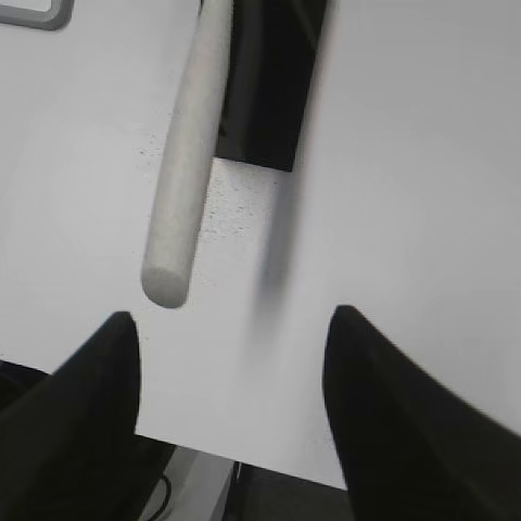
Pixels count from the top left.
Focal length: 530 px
The fingertips would come level with the handle seen at (191, 138) after a forward move of 9.5 cm.
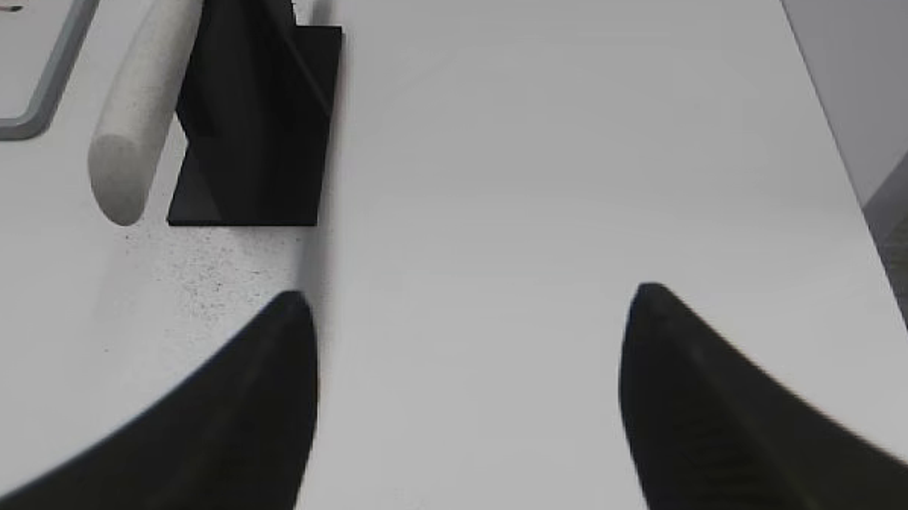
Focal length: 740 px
The fingertips would come level with the handle seen at (138, 110) after a forward move of 14.4 cm.
